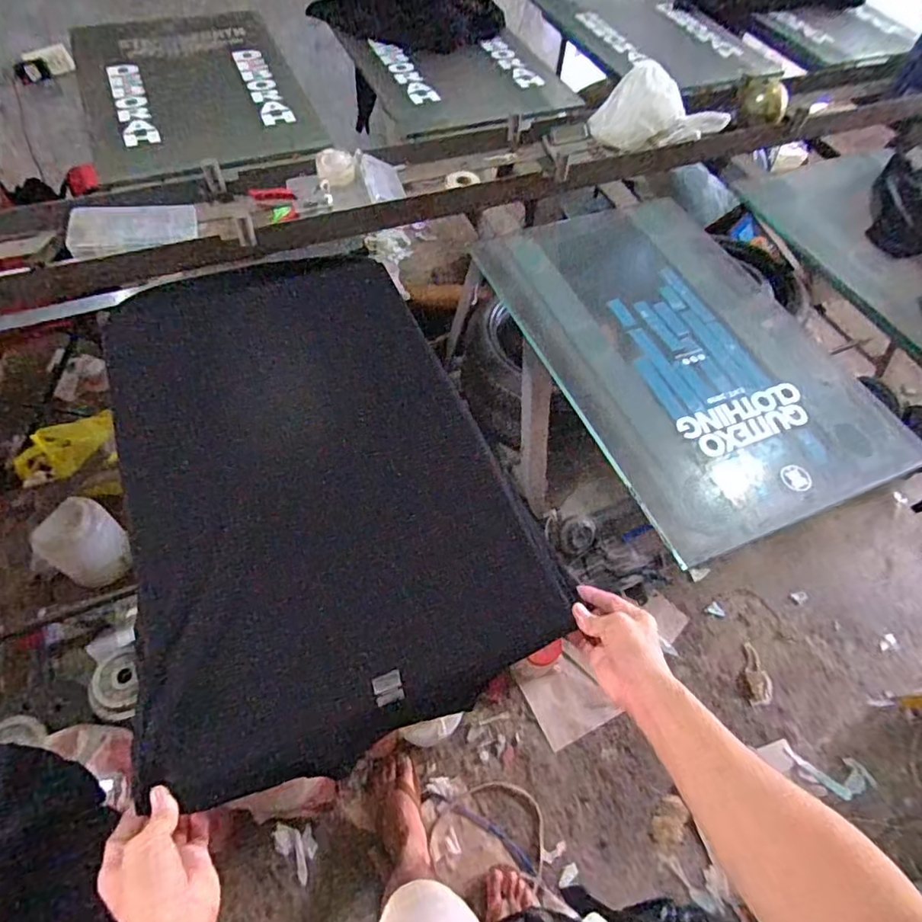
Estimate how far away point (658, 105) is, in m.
1.020
